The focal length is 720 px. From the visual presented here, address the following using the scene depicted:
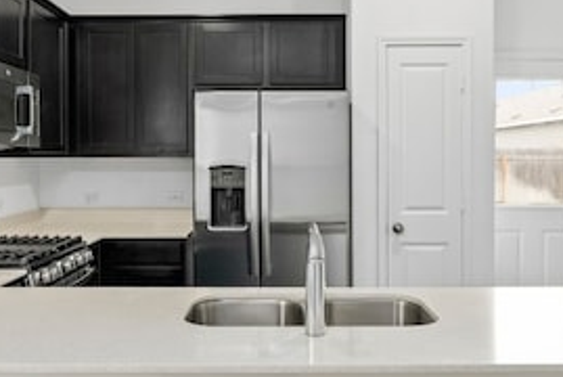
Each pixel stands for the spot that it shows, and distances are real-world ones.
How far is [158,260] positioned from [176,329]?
2.30 meters

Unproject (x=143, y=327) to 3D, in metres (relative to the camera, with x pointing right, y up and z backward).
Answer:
(-0.37, -0.37, -1.97)

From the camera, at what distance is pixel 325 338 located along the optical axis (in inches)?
74.3

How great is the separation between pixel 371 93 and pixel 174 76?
1294mm

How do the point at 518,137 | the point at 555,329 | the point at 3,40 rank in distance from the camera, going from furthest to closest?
the point at 518,137 > the point at 3,40 > the point at 555,329

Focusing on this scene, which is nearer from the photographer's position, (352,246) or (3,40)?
(3,40)

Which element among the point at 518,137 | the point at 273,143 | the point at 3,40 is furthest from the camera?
the point at 518,137

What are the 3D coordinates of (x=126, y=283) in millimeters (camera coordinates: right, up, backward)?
(-890, -542, -4160)

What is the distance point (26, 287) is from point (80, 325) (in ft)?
2.56

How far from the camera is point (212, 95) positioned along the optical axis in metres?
4.01

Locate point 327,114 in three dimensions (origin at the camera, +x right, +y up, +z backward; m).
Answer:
(0.26, 0.42, -4.03)

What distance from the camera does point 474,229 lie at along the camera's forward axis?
4328 millimetres

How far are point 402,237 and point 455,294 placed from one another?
1934mm

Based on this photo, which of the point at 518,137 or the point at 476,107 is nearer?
the point at 476,107

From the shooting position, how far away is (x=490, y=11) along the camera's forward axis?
4.27m

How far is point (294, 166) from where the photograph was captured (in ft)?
13.2

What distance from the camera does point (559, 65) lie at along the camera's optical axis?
5062 mm

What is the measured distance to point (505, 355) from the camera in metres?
1.73

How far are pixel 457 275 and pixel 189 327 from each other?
2.74m

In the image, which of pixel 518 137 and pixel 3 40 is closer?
pixel 3 40

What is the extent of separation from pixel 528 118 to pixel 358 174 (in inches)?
62.2

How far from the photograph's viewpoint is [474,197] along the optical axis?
4310 mm

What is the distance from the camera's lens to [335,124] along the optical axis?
13.3 ft
